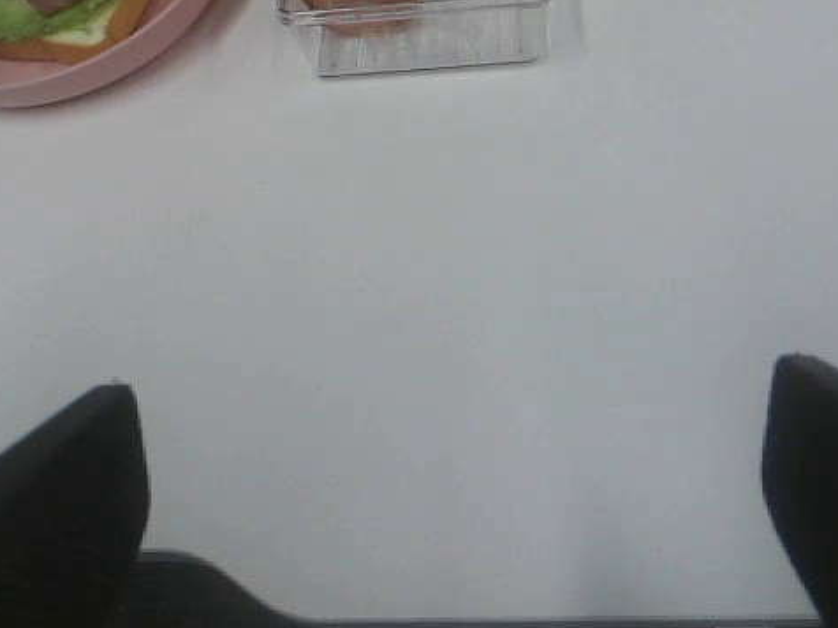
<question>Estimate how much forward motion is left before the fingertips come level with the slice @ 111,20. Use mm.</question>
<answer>374 mm more.</answer>
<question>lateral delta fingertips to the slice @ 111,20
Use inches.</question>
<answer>Something like 6.5 in to the left.</answer>
